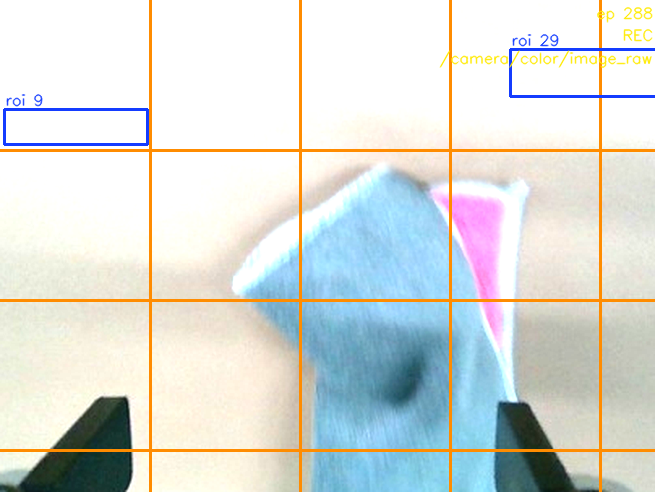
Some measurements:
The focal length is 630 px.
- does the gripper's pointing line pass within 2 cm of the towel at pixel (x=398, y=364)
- No.
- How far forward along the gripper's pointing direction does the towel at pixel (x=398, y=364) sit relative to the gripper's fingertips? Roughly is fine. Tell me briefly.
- Roughly 10 cm ahead of the tips.
